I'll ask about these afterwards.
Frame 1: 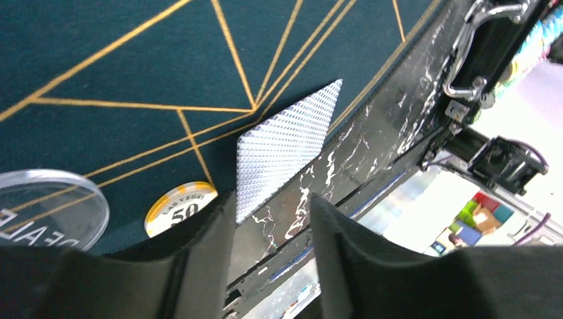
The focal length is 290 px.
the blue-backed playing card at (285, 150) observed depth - 17.7 cm
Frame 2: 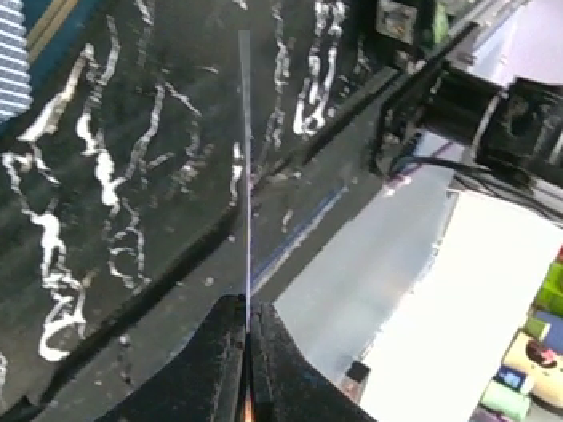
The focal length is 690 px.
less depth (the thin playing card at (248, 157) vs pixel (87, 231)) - pixel (87, 231)
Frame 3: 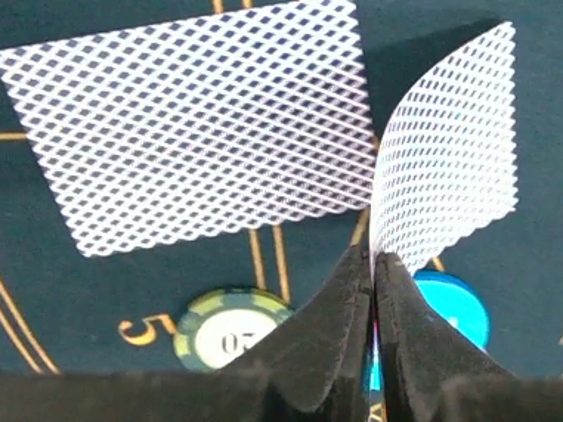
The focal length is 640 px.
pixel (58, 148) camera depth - 17.7 cm
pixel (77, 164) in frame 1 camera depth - 9.7 cm
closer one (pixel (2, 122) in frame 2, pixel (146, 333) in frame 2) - pixel (2, 122) in frame 2
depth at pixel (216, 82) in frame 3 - 16.7 cm
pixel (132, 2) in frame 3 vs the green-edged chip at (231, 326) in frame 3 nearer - pixel (132, 2) in frame 3
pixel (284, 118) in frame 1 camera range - 15.4 cm
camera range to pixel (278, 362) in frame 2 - 10.3 cm
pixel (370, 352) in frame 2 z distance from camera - 105.5 cm
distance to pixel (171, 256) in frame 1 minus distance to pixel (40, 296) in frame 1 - 3.4 cm
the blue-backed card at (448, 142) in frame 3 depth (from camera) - 16.5 cm
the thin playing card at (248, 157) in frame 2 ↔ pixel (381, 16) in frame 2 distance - 12.5 cm
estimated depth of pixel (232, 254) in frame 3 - 19.6 cm
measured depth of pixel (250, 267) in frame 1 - 29.4 cm
